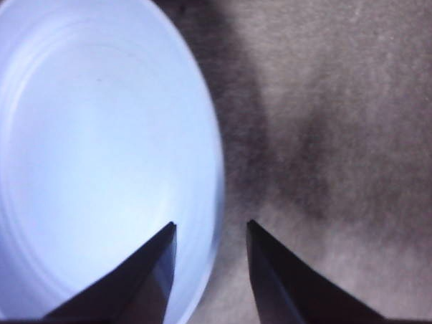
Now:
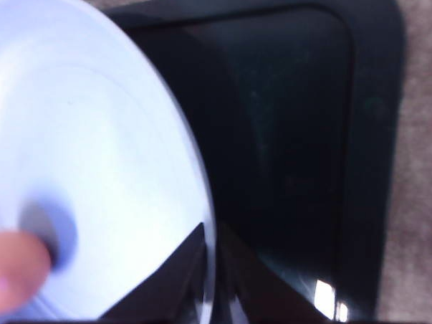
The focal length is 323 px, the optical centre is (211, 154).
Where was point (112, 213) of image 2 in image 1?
out of view
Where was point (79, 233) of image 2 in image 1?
out of view
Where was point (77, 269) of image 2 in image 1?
out of view
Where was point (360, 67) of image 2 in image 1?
out of view
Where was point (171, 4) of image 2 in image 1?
out of view
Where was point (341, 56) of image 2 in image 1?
out of view
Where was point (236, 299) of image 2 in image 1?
on the gripper
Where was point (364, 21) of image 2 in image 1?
out of view
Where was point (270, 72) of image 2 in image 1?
out of view
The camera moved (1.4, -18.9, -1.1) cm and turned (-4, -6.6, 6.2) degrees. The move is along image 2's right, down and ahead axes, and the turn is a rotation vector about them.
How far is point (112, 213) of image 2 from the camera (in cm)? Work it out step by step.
In image 1: out of view, so can't triangulate
Depth ≈ 15.9 cm
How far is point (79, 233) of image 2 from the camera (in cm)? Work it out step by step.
In image 1: out of view, so can't triangulate
Depth ≈ 17.6 cm
